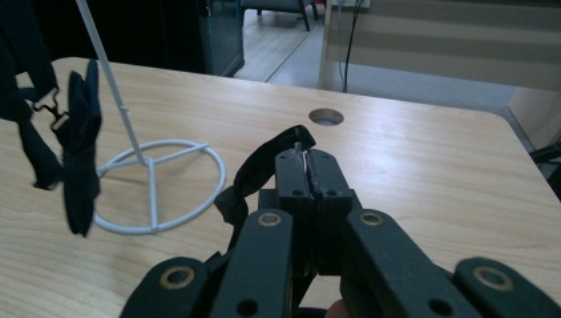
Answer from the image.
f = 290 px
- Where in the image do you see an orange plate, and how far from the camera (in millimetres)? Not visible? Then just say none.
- none
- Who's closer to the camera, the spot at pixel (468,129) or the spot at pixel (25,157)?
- the spot at pixel (25,157)
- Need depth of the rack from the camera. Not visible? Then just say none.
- roughly 260mm
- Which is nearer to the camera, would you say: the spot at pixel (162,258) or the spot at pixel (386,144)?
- the spot at pixel (162,258)
